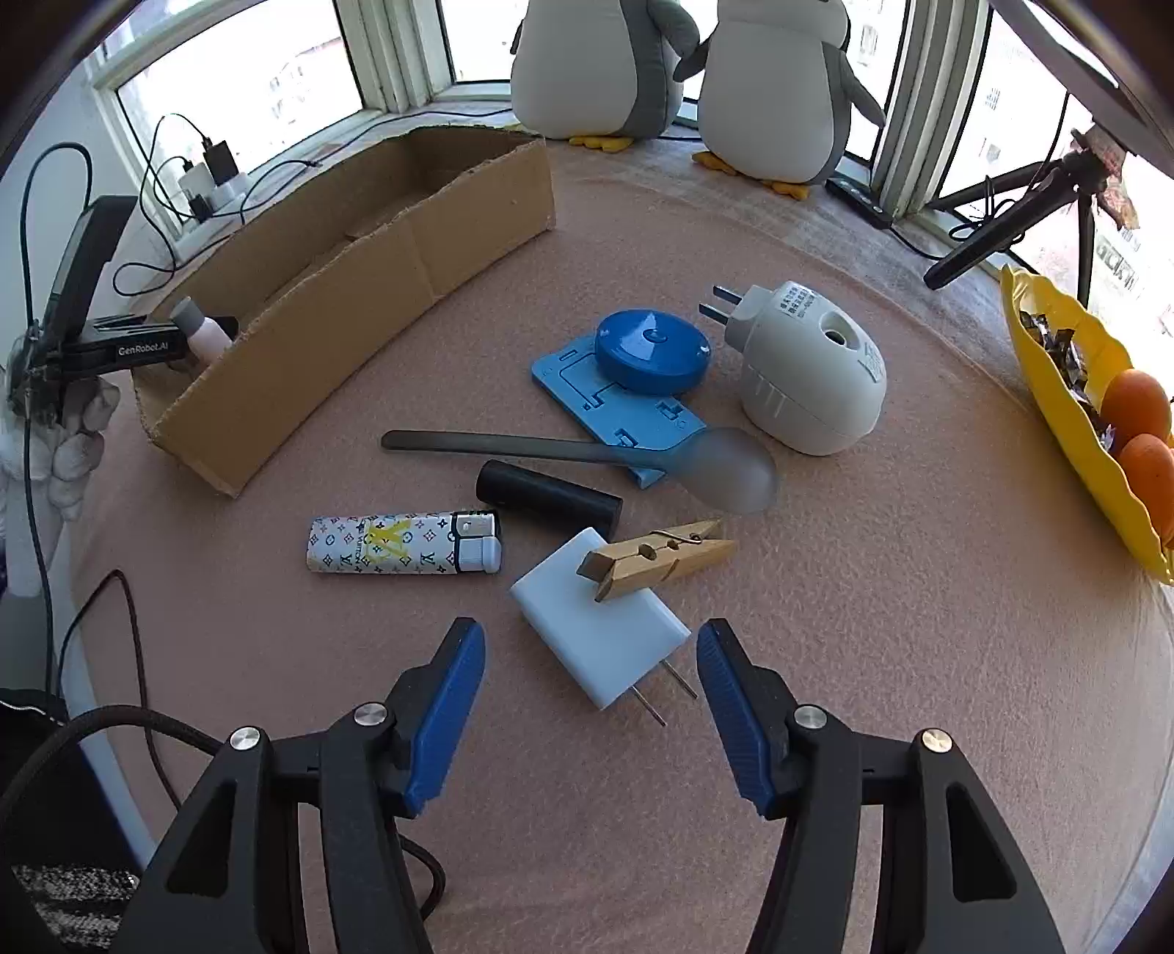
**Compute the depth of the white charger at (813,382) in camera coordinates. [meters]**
0.143 m.

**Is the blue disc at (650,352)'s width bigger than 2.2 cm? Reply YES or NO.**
YES.

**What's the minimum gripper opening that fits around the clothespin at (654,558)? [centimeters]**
1.4 cm.

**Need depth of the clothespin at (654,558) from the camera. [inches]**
5.1 in.

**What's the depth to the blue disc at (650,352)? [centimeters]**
17.6 cm.

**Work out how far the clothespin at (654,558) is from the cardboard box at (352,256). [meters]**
0.176 m.

